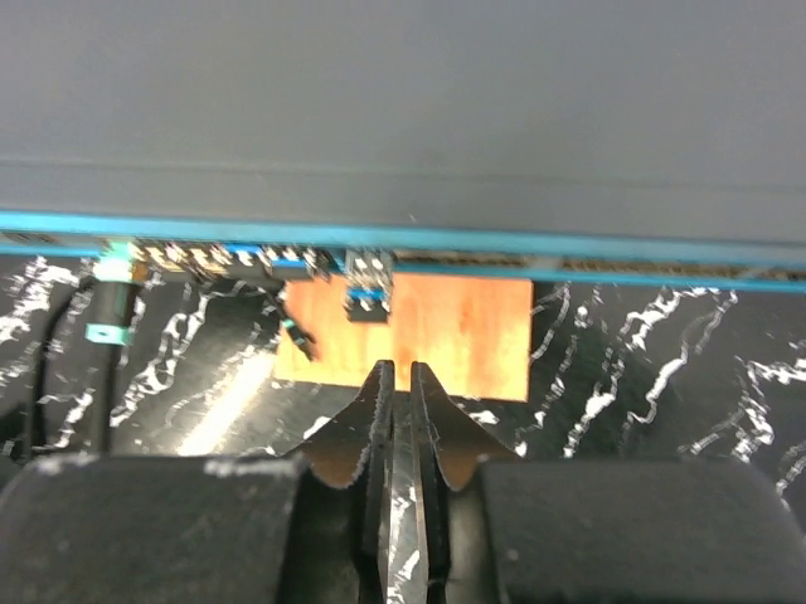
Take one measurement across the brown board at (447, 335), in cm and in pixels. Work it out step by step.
Actual size ≈ 20.3 cm
Endpoints: (301, 325), (528, 341)
Size in the image = √((528 − 301)² + (341 − 325)²) = 228 px
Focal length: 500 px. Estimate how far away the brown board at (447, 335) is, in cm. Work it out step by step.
Distance = focal length × actual size / size in the image = 500 × 20.3 / 228 = 44.5 cm
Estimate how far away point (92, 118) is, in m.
0.149
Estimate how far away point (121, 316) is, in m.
0.163
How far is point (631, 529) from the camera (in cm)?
3.1
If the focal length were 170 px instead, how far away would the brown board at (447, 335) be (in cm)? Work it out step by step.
Distance = focal length × actual size / size in the image = 170 × 20.3 / 228 = 15.1 cm
